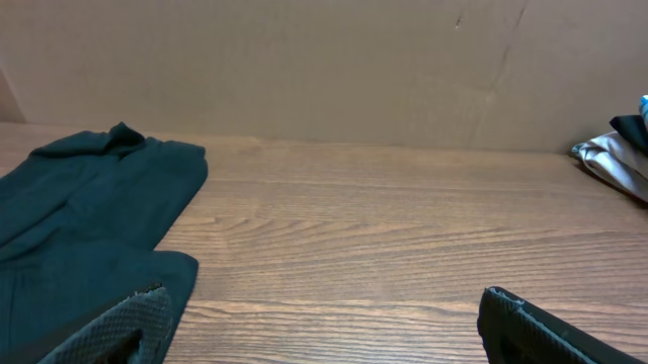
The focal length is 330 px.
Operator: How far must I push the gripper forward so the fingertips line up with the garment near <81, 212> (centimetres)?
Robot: Around 23.8 cm to go.
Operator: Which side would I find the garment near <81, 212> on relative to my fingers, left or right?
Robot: Left for the garment near <81, 212>.
